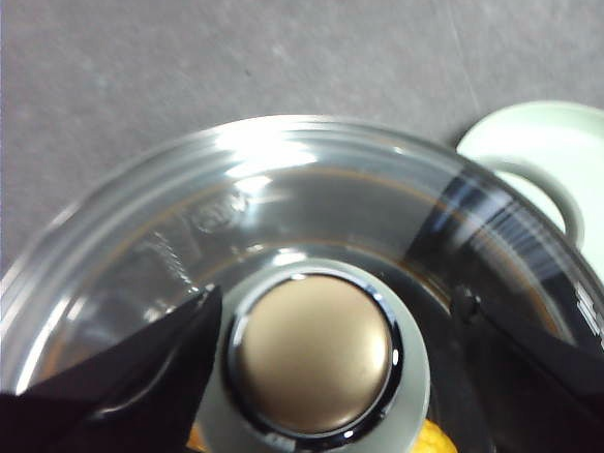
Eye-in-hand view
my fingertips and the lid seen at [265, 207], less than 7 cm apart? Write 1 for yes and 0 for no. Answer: 0
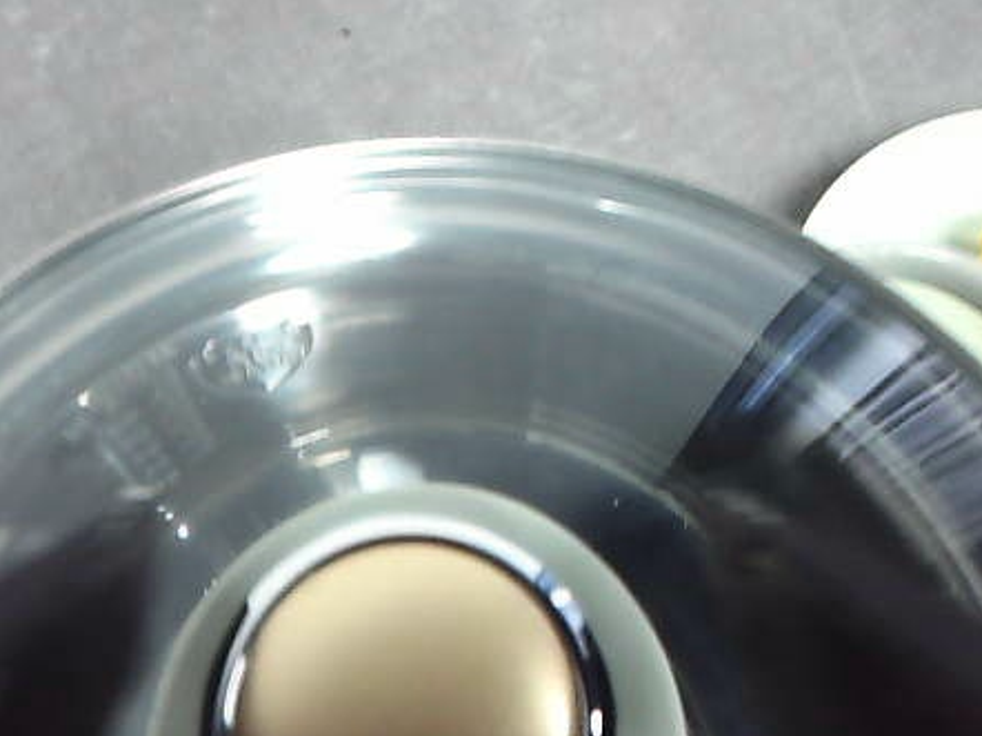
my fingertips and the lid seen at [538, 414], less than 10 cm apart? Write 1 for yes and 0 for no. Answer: 1
